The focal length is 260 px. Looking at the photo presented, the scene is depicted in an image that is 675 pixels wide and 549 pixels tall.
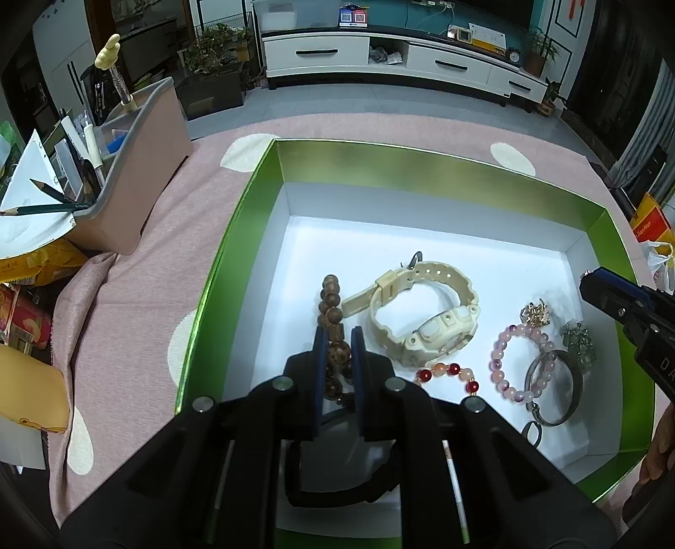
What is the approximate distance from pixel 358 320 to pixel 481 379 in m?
0.09

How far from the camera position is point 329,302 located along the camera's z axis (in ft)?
0.45

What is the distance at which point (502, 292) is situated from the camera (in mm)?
167

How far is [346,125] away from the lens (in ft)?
0.87

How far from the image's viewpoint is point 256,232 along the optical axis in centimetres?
13.3

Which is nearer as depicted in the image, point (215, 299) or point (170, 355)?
point (215, 299)

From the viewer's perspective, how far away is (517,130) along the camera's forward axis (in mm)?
1199

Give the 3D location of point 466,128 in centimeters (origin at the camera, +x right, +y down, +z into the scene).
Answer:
(17.1, -18.4, 27.7)

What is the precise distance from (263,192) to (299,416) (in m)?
0.11

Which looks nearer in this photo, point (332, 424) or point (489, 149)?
point (332, 424)

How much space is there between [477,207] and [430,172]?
4.9cm

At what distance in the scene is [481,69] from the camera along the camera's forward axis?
1.12 m

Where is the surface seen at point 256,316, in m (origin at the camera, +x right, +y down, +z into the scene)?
(-0.047, 0.028, 0.144)

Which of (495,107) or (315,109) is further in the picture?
(495,107)

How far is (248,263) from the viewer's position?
126 mm

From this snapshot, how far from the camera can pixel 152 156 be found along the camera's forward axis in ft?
0.63

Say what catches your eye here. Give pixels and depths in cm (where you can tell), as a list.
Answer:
- pink bead bracelet (519,359)
- silver bangle (557,393)
- gold ring (535,315)
- cream watch (422,313): 16.1 cm
- green box (219,270): 9.8 cm
- brown wooden bead bracelet (331,296)

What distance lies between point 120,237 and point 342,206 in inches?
7.75
